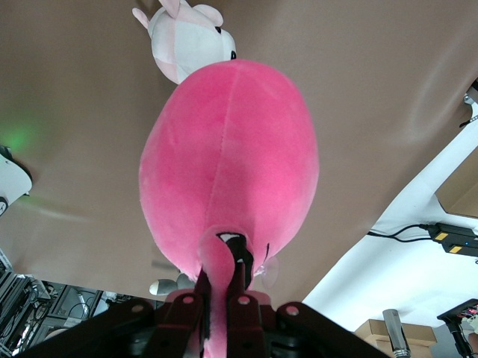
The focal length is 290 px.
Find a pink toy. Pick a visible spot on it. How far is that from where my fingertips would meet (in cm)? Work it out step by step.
Where the fingertips would meet: at (223, 291), depth ≈ 16.4 cm
Pink toy: at (229, 159), depth ≈ 16.5 cm
Ahead = object depth − fingertip depth = 16.5 − 16.4 = 0.1 cm
Right of the fingertips ≈ 0.4 cm
Down from the fingertips ≈ -7.5 cm
Straight-line distance = √(ahead² + right² + down²) = √(0.1² + 0.4² + (-7.5)²) = 7.5 cm
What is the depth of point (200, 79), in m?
0.188
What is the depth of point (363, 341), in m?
0.094
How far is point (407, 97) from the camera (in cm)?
54.1
